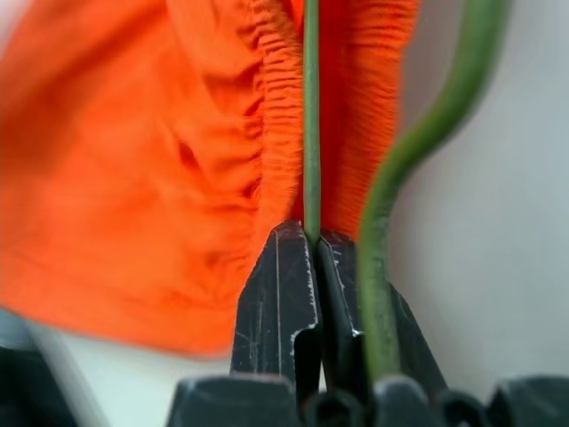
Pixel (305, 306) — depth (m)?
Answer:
0.061 m.
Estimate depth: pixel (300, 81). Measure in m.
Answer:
0.088 m.
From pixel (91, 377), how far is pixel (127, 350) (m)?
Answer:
0.029 m.
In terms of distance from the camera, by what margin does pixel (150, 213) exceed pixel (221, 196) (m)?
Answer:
0.031 m.
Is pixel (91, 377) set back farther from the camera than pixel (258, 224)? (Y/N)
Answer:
Y.
